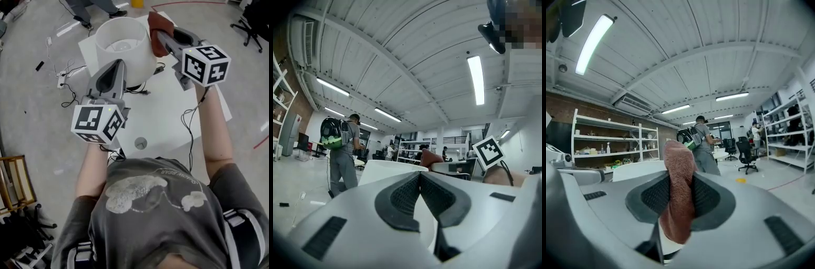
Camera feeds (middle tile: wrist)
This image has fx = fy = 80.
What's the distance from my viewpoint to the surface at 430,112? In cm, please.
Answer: Somewhere near 292.8 cm.
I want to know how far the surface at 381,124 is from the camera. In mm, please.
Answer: It's about 5067 mm away.
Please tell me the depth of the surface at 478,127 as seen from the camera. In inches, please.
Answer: It's 178.3 in away.
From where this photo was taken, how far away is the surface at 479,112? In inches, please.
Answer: It's 82.0 in away.
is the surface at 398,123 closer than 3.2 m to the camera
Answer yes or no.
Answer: no
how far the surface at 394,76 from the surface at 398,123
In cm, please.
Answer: Best guess: 293.4 cm.
